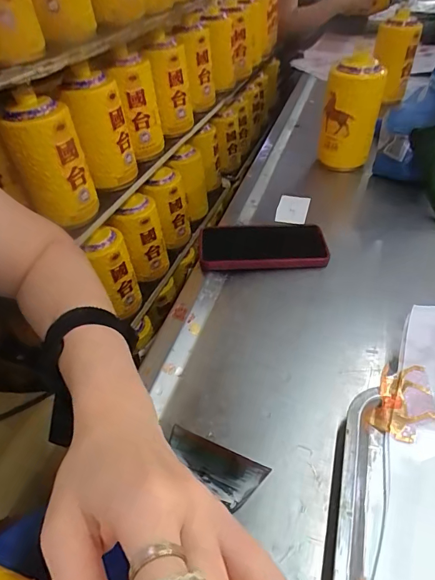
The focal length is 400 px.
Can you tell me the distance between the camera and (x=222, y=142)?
103.1cm

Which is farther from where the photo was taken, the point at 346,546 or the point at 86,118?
the point at 86,118

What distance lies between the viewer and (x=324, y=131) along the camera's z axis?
0.65 meters

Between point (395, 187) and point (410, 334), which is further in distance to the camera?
point (395, 187)

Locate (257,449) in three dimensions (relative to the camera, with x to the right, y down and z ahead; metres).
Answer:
(0.034, 0.136, 0.339)

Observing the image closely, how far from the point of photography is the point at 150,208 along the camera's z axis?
2.294 ft

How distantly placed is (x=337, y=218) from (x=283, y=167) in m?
0.17

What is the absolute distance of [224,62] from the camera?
952 mm

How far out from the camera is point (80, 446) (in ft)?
0.68

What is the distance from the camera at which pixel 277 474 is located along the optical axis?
323 millimetres

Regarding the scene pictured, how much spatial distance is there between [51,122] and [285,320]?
14.47 inches

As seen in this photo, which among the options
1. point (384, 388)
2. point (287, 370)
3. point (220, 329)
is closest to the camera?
point (384, 388)

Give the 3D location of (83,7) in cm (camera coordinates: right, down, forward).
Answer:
(-17.5, -36.8, 51.7)

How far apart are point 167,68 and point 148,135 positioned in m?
0.13

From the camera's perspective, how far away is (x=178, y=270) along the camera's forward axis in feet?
2.93

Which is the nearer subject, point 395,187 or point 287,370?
point 287,370

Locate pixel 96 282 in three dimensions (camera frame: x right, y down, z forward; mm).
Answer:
(-106, -6, 348)

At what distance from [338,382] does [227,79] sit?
82.1 centimetres

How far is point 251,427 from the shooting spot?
0.35m

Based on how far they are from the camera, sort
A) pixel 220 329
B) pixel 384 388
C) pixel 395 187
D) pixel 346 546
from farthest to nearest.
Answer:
pixel 395 187
pixel 220 329
pixel 384 388
pixel 346 546

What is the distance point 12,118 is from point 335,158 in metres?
0.49

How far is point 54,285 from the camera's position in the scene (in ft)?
1.10

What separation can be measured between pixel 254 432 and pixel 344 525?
0.10m
